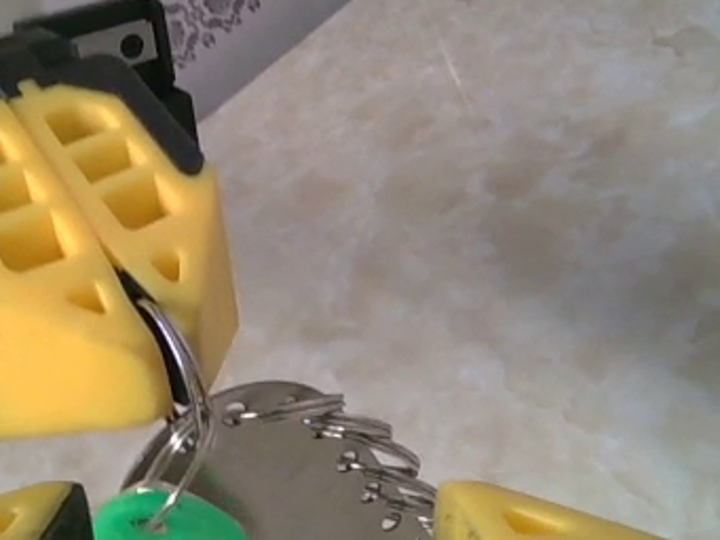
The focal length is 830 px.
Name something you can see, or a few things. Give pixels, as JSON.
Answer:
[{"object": "thin wire ring", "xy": [182, 374]}, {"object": "keyring", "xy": [309, 505]}]

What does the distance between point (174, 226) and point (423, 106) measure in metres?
0.504

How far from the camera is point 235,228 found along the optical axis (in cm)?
60.6

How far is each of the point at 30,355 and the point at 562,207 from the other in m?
0.397

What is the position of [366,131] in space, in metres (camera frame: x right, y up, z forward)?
(0.004, 0.104, 0.624)

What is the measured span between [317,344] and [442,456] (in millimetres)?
115

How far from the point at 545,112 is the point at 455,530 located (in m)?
0.488

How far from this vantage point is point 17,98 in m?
0.145

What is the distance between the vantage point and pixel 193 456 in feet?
0.389

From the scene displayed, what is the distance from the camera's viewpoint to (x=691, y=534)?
33.2 cm

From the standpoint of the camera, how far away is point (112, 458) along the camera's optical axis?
19.08 inches

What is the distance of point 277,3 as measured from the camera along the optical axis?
2.703 ft

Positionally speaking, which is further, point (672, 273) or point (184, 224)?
point (672, 273)

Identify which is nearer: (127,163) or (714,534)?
(127,163)

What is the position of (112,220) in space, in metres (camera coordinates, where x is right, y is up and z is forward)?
(-0.040, 0.008, 0.131)

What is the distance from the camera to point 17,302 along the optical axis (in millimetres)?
117

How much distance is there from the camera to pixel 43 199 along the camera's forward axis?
131 millimetres

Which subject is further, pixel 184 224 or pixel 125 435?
pixel 125 435
